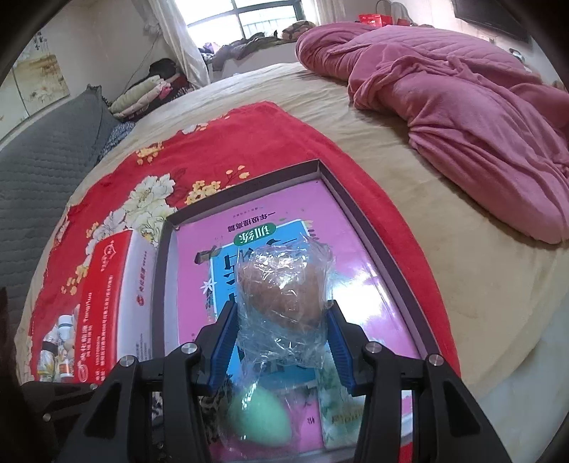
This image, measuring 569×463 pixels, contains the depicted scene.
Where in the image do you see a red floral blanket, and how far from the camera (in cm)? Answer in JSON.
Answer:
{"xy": [213, 142], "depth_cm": 44.7}

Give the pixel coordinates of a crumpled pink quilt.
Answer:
[462, 106]

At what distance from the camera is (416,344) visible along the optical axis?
0.458 feet

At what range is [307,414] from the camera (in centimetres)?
13.2

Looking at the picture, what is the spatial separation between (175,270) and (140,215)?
19.7 centimetres

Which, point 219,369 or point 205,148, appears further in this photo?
point 205,148

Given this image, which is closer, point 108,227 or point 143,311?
point 143,311

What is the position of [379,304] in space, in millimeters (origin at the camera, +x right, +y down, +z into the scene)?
(84, 48, 171)

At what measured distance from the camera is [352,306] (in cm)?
17.7

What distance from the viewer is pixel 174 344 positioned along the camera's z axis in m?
0.190

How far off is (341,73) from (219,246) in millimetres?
728

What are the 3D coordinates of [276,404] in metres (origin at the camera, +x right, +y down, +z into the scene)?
(-0.004, 0.100, 0.116)

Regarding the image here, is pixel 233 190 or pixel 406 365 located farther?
pixel 233 190

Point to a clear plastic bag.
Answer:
(282, 289)

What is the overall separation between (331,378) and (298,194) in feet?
0.691

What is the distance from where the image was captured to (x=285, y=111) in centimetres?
49.5

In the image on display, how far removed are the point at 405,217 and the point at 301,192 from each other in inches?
5.15

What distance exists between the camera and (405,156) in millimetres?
286

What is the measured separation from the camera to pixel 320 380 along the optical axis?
0.417ft

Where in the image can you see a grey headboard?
(46, 150)

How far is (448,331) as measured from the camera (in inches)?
5.42
